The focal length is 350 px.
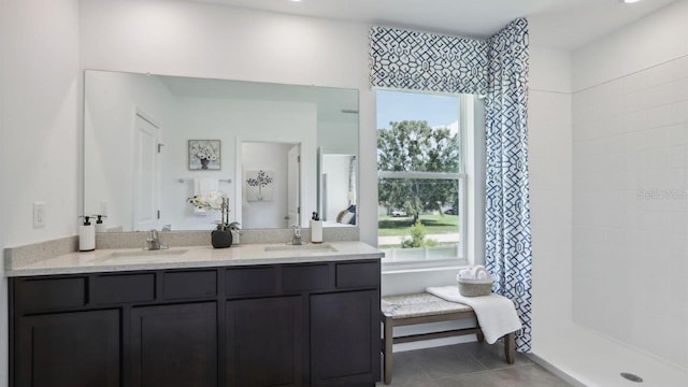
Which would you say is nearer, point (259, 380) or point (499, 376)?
point (259, 380)

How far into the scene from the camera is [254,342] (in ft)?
6.72

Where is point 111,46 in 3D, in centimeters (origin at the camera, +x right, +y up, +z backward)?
(-157, 99, -235)

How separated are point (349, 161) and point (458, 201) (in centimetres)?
118

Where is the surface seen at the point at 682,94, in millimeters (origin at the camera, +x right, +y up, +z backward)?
(2396, 705, -2461)

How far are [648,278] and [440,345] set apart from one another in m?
1.69

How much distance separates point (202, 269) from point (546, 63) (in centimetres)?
338

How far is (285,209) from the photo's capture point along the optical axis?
265cm

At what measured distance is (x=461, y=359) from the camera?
2.74m

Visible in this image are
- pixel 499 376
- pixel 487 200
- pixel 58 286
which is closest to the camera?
pixel 58 286

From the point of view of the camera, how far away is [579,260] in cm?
320

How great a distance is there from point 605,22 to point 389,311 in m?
2.82

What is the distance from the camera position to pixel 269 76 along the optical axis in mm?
2609

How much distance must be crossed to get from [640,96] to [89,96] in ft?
13.3

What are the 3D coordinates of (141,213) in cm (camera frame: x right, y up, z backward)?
(-141, -14, -241)

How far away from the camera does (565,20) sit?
273cm

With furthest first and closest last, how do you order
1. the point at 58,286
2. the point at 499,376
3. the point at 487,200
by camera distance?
1. the point at 487,200
2. the point at 499,376
3. the point at 58,286

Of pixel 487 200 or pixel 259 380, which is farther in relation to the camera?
pixel 487 200

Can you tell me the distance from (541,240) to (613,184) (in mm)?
733

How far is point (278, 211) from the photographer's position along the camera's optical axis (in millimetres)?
2643

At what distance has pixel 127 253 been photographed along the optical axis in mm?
2266

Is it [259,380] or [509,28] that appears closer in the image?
[259,380]

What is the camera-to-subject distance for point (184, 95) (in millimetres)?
2479
